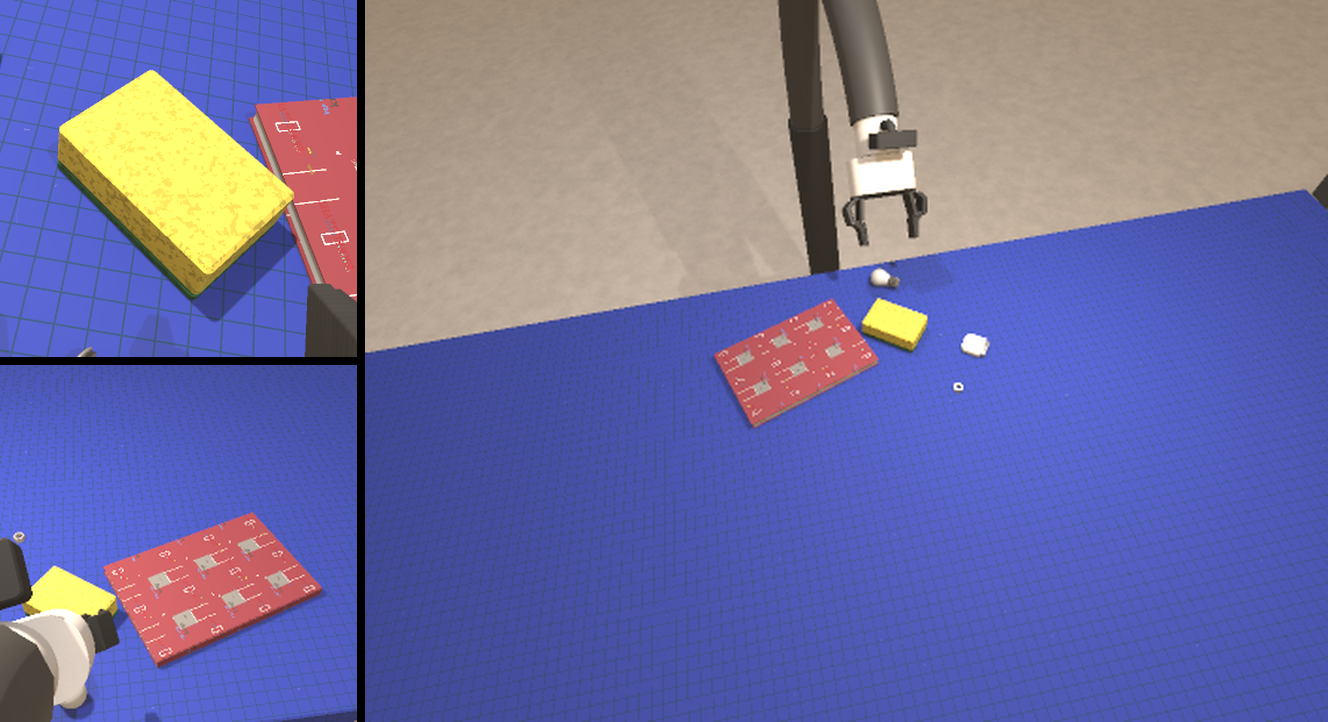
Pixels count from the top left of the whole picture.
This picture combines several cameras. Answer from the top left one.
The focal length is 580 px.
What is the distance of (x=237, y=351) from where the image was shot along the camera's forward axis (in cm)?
24.2

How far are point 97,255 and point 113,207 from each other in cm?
2.2

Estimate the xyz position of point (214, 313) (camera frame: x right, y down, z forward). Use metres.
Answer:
(0.015, 0.058, 0.250)

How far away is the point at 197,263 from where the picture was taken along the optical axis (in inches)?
8.96

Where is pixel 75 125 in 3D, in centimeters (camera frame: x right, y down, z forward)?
(-4.4, -2.3, 25.0)

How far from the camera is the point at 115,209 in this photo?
0.827 ft

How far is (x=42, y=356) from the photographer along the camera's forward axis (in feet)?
0.737

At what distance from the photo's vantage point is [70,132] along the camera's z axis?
247mm

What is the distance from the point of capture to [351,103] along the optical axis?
1.046ft

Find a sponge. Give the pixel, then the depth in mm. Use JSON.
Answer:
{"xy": [171, 180], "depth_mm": 244}

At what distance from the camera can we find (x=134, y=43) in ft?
1.073

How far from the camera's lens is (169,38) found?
1.098ft
